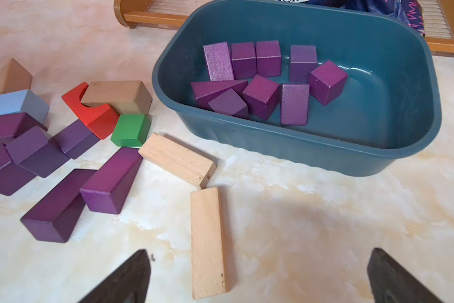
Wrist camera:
A stop to keep the green block @ [133, 125] from being dragged toward the gripper should go on which side of the green block @ [133, 125], right or left, in the camera's view?
Right.

Would the claim 'the green block @ [133, 125] sits to the left of the purple brick @ [50, 218] from the camera's view' be a mistake?
Yes.

Which half of a mirrored copy of this photo contains the purple brick @ [50, 218], left or right?
Right.

